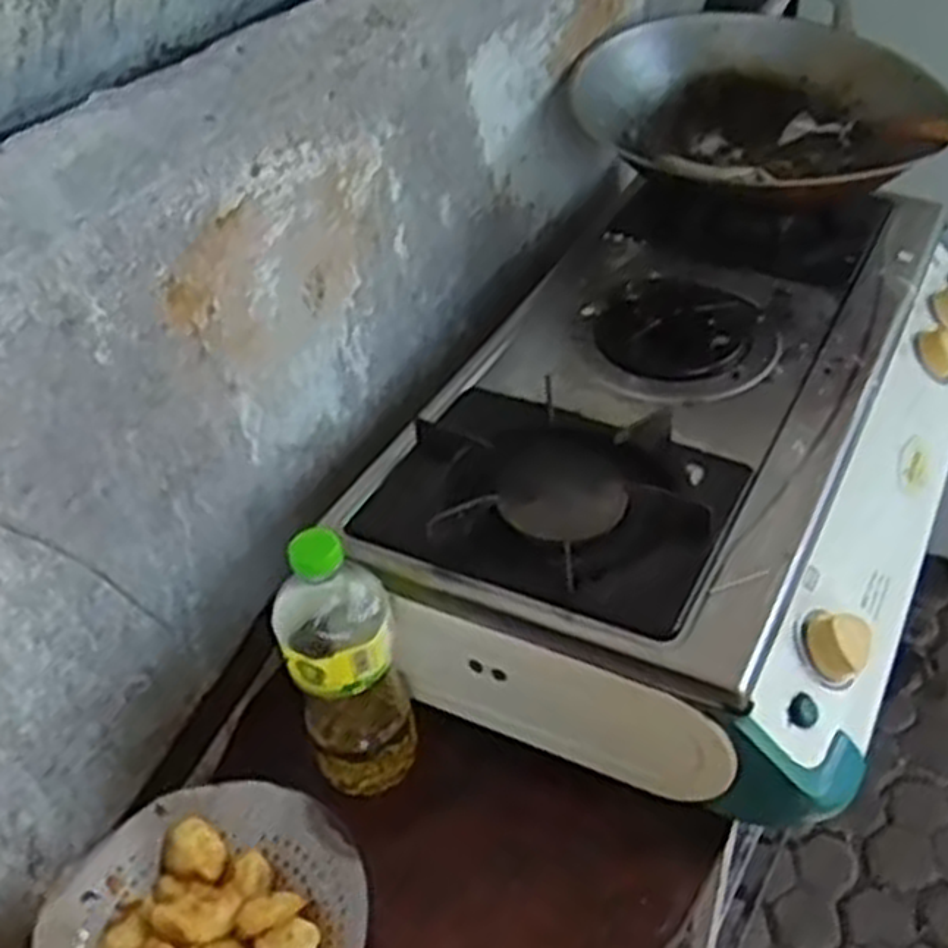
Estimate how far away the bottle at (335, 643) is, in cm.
74.4
